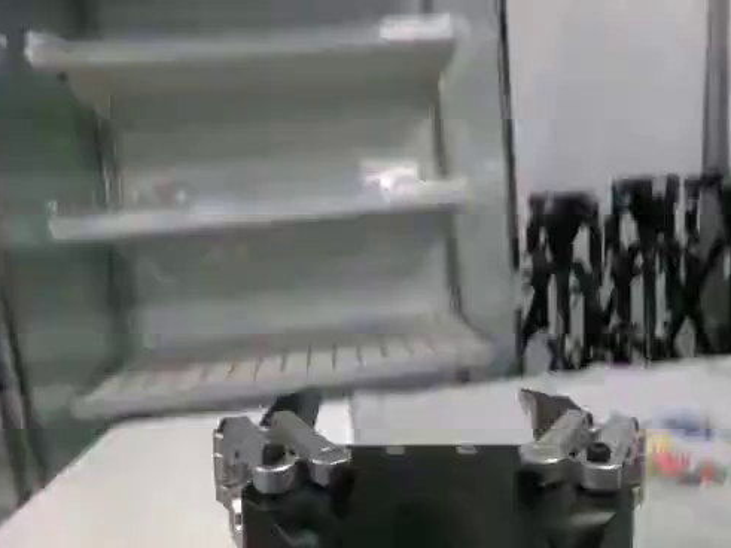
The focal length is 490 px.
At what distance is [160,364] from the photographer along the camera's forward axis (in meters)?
1.169

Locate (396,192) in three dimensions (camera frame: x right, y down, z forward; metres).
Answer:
(0.070, -0.177, 1.077)

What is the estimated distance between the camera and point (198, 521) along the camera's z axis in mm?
457

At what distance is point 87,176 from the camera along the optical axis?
1234mm

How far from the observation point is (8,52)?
3.212 feet

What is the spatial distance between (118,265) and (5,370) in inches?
18.44

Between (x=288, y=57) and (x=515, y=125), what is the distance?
81.8 cm

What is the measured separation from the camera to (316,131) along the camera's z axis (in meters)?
1.418

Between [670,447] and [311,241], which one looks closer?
[670,447]

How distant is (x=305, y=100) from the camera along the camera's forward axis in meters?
1.407

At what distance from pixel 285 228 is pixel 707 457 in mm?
1146

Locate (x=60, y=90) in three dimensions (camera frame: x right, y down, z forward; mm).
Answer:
(-692, -418, 1153)

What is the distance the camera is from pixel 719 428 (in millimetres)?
507

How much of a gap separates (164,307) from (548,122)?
4.424 feet

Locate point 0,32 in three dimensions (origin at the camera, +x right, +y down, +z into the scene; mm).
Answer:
(-687, -457, 967)

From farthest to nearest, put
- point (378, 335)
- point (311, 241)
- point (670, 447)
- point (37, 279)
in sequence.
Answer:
point (311, 241) → point (378, 335) → point (37, 279) → point (670, 447)

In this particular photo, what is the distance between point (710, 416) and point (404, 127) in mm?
1118

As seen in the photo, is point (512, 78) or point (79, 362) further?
point (512, 78)

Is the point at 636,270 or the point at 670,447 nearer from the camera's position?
the point at 670,447

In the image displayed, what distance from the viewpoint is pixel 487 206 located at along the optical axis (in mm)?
1134

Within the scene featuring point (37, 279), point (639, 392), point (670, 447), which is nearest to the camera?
point (670, 447)

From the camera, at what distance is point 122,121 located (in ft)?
4.494

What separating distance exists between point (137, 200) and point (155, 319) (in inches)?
13.11
